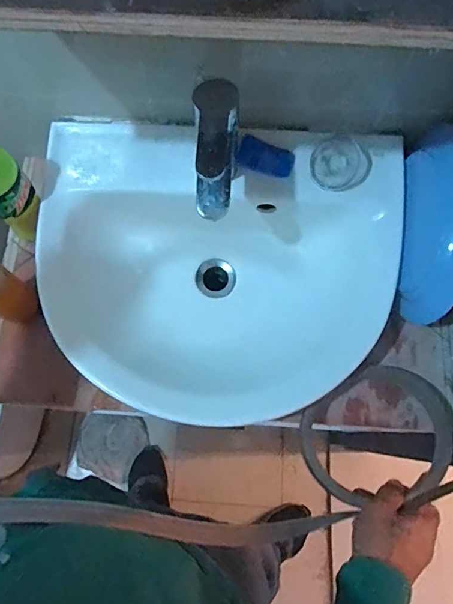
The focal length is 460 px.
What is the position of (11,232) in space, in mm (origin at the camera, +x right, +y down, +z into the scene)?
(-325, -105, 678)

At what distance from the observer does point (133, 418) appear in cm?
131.1

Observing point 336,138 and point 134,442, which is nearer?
point 336,138

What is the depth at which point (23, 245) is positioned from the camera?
2.233 ft

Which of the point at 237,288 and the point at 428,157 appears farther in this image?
the point at 237,288

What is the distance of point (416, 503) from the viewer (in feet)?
1.72

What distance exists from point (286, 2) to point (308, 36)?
0.02 meters

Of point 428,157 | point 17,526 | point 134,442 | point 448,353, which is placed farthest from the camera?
point 134,442

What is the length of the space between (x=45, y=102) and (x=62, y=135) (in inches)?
6.30

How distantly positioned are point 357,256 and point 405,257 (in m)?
0.07

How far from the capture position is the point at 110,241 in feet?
2.17

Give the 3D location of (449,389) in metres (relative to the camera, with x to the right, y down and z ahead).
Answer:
(0.295, 0.115, 0.627)

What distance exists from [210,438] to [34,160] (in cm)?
89.5

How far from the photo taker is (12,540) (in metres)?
0.34

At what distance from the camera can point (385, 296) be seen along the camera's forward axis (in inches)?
23.11

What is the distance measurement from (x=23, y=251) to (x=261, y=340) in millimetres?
382

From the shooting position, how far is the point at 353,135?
603 millimetres

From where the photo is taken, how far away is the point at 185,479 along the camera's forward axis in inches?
50.81

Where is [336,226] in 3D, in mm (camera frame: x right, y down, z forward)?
(151, -105, 632)

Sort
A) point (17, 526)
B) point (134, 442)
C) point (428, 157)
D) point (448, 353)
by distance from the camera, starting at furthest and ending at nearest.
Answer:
point (134, 442) > point (448, 353) > point (428, 157) > point (17, 526)

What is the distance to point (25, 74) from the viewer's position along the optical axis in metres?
0.67

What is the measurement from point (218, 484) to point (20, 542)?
39.92 inches
